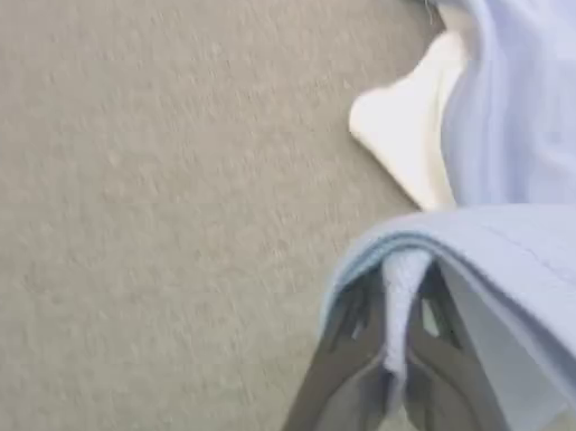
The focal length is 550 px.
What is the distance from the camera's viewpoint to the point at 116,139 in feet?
0.793

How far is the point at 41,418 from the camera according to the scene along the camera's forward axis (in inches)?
7.85

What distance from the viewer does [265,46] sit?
26.2cm

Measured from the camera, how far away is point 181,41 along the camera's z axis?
0.866 feet

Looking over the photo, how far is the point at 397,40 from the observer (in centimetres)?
26.2

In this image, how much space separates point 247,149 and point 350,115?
4.7 cm

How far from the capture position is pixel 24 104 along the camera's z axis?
251 millimetres

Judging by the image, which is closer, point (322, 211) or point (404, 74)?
point (322, 211)

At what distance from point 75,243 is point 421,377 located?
0.178 metres

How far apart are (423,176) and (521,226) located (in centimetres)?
12.4

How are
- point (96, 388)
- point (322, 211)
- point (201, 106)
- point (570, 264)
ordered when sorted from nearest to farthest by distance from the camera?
point (570, 264) → point (96, 388) → point (322, 211) → point (201, 106)

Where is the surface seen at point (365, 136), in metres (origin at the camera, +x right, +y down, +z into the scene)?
(0.034, -0.034, 0.233)

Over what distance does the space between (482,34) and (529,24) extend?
2.9cm

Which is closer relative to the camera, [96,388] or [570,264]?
[570,264]

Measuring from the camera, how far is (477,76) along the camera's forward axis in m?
0.230

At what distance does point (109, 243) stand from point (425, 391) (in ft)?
0.565

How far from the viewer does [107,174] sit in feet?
0.769

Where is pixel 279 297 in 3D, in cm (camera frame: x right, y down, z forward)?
(-0.3, 3.1, 21.1)

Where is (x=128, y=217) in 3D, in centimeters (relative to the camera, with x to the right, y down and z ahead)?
(-6.1, 0.1, 22.7)

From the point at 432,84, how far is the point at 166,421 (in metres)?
0.175

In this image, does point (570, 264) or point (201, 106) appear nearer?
point (570, 264)

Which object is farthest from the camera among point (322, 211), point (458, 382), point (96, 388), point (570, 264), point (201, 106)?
point (201, 106)

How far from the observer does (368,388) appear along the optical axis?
76 mm
